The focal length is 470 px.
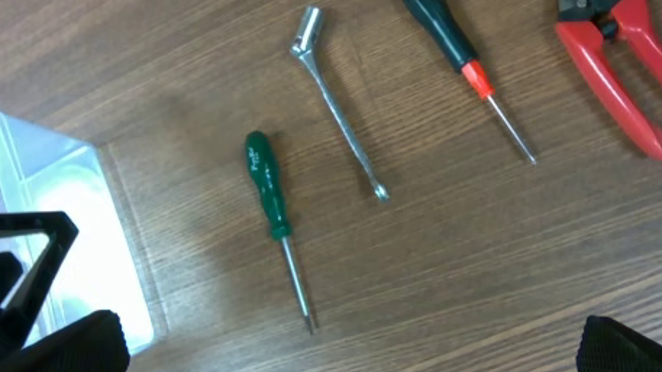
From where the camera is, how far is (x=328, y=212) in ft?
1.025

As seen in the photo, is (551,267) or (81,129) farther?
(81,129)

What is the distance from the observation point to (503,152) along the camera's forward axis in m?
0.286

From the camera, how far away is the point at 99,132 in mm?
366

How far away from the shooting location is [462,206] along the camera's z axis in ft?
0.951

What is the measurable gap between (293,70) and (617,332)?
0.917 ft

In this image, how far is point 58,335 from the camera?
0.081 metres

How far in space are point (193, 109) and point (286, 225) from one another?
0.378ft

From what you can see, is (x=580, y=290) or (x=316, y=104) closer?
(x=580, y=290)

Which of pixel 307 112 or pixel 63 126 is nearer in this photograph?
pixel 307 112

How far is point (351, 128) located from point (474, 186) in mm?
88

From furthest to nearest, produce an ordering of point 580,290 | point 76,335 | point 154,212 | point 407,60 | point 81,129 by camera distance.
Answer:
point 81,129
point 154,212
point 407,60
point 580,290
point 76,335

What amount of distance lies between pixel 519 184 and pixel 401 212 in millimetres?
74

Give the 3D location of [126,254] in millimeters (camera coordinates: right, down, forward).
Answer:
(-148, 49, 349)

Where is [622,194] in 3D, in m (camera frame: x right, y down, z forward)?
(0.170, 0.005, 0.266)

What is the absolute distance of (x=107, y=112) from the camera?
366 mm

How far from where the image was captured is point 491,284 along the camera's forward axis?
0.281m

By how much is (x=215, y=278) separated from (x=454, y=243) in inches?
6.41

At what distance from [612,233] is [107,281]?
33.9 centimetres

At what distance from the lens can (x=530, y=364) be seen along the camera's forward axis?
27.2cm

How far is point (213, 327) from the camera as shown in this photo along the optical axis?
1.069ft

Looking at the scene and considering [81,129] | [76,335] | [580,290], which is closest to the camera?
[76,335]

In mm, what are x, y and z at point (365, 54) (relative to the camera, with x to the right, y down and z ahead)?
(24, -90, 315)
